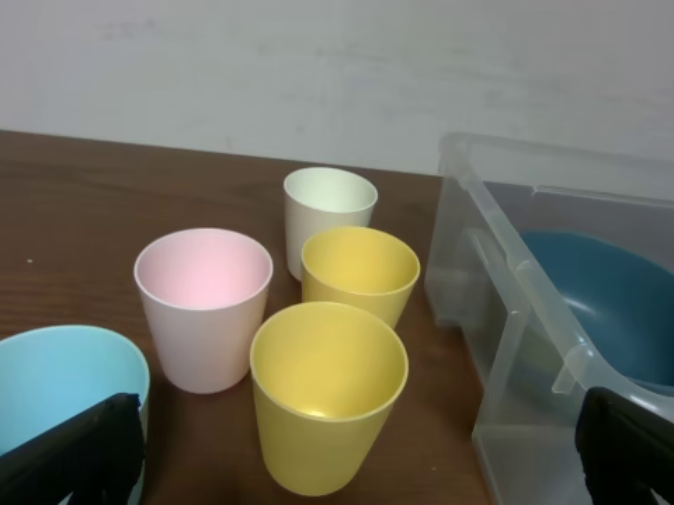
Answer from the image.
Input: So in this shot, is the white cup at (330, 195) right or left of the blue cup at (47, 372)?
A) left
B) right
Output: B
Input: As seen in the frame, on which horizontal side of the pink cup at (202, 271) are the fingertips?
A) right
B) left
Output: A
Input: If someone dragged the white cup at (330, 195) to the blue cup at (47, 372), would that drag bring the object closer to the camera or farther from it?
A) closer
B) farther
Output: A
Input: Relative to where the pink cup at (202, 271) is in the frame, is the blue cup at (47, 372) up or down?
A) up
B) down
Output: B
